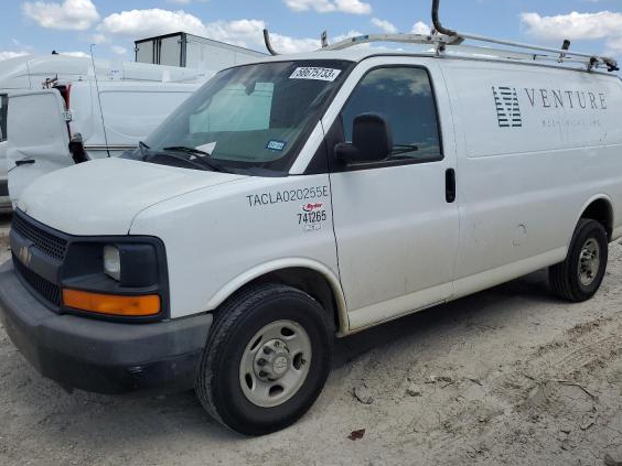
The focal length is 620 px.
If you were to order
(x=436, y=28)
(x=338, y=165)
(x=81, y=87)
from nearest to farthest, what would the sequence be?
(x=338, y=165)
(x=436, y=28)
(x=81, y=87)

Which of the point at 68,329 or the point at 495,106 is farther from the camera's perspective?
the point at 495,106

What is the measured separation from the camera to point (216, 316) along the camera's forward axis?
10.2 feet

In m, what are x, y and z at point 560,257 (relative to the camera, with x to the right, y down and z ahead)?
(2.16, 0.21, 5.31)

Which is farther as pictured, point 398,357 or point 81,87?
point 81,87

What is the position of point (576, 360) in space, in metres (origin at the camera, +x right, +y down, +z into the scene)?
(1.89, 0.91, 4.39)

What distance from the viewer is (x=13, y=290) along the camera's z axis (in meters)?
3.49

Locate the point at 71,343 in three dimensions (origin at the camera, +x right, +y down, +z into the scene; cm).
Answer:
(-112, 51, 290)

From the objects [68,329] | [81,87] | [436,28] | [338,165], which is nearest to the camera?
[68,329]

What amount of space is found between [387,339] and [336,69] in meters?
2.13

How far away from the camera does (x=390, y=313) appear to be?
12.8 ft

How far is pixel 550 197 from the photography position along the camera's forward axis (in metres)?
4.92

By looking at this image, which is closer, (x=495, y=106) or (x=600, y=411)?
(x=600, y=411)

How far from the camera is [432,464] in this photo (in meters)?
3.16

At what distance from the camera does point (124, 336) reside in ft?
9.33

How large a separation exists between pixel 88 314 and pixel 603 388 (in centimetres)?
317

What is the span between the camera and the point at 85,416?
11.8 feet

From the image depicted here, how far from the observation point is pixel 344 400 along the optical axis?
381 centimetres

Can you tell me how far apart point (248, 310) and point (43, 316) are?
1.01 m

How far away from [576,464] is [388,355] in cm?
155

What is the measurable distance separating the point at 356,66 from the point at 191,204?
4.65 feet

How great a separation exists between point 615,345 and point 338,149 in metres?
2.85

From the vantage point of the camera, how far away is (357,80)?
3.66m
